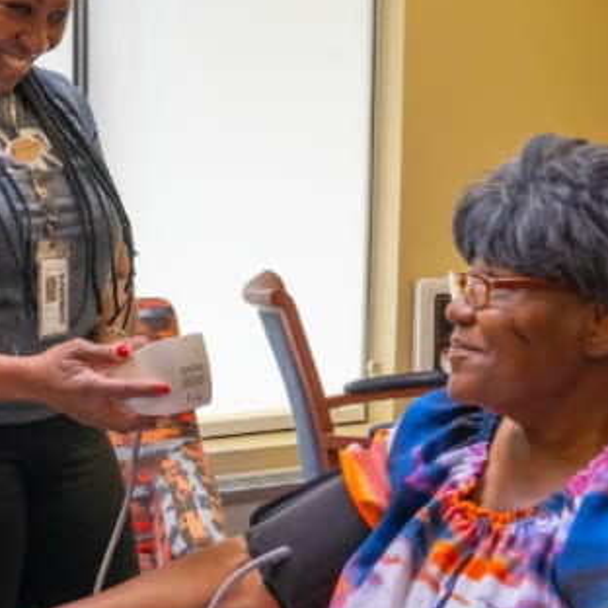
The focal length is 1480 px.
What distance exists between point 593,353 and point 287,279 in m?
0.25

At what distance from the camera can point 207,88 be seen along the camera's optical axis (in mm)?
1162

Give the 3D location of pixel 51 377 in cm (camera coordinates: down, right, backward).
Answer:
(5, -19, -109)

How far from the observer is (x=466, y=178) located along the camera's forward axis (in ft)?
3.58

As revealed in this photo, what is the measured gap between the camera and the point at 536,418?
1.06 m

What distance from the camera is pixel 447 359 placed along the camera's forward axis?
1093 millimetres

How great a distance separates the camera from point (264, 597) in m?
1.14

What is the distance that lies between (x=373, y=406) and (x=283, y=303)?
108 millimetres

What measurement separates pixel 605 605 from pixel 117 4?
568 mm

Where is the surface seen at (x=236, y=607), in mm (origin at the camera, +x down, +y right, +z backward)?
(237, -52, -1144)

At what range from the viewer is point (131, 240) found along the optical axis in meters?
1.12

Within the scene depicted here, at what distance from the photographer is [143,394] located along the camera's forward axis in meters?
1.11

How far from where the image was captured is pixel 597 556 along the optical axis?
3.37 feet

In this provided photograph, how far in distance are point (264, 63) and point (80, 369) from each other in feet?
0.92

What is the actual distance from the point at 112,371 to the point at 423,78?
340mm

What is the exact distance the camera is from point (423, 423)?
113cm

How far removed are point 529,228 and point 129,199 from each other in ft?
0.99

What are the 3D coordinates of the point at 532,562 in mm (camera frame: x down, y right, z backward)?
(183, 162, -1044)
